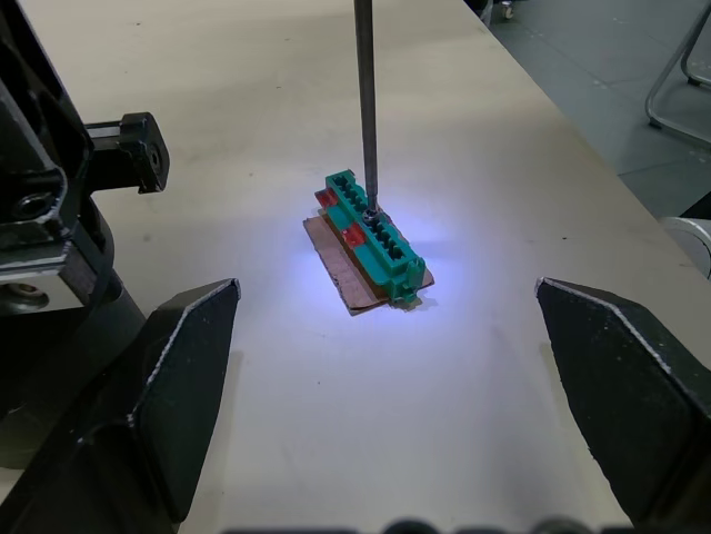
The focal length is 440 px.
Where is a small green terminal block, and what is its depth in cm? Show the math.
Location: (386, 256)
Opposite edges: (353, 252), (390, 223)
Apparent size = √((390 − 353)² + (252 − 223)²) = 47 px
True size ≈ 1.3 cm
Depth = focal length × true size ÷ apparent size = 440 × 1.3 ÷ 47 = 12.2 cm
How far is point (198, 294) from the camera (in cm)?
8.7
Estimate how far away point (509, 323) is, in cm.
11.2
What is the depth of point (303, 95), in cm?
19.3
